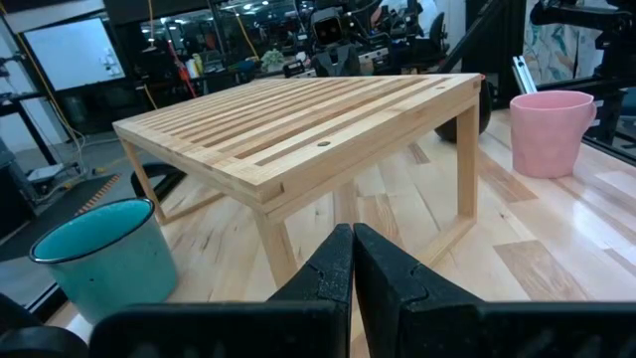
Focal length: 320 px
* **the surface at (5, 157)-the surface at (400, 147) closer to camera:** The surface at (400, 147)
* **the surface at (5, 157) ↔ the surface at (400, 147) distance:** 3349 millimeters
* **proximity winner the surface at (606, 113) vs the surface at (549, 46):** The surface at (606, 113)
